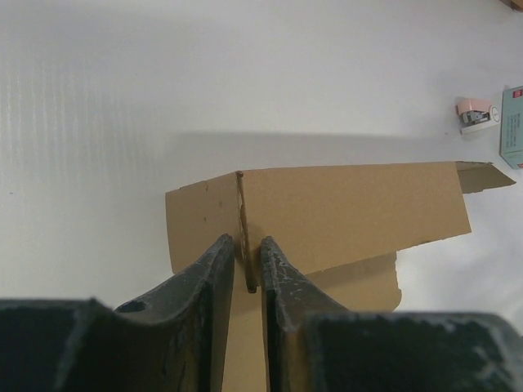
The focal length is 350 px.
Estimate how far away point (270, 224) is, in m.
0.153
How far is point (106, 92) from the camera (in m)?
0.206
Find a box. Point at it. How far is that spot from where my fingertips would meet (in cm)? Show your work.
Where the fingertips would meet: at (245, 239), depth ≈ 14.9 cm
Box: at (520, 139), depth ≈ 49.1 cm
Forward = object depth − fingertip depth = 49.1 − 14.9 = 34.2 cm
Right of the fingertips ≈ 37.2 cm
Down from the fingertips ≈ -10.1 cm
Total distance = √(forward² + right² + down²) = √(34.2² + 37.2² + (-10.1)²) = 51.5 cm
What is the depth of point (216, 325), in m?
0.092
